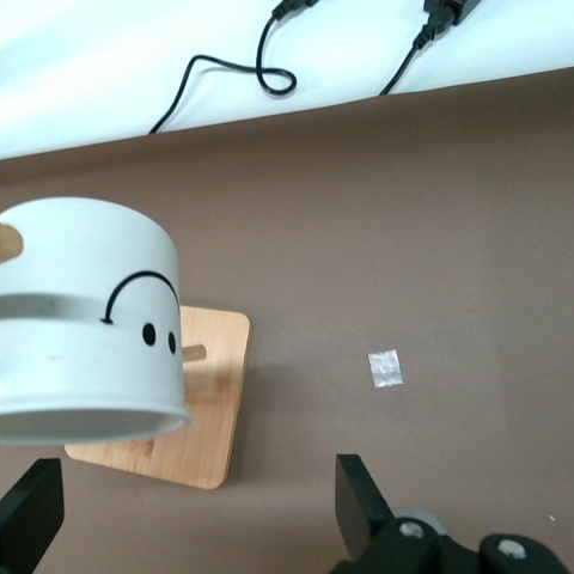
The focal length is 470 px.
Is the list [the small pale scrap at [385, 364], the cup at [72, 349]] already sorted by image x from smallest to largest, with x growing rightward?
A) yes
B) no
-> B
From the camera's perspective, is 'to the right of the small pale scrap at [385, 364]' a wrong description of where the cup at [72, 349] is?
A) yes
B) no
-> A
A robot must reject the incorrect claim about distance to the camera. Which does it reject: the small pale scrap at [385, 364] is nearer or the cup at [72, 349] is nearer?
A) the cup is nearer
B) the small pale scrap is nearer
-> B
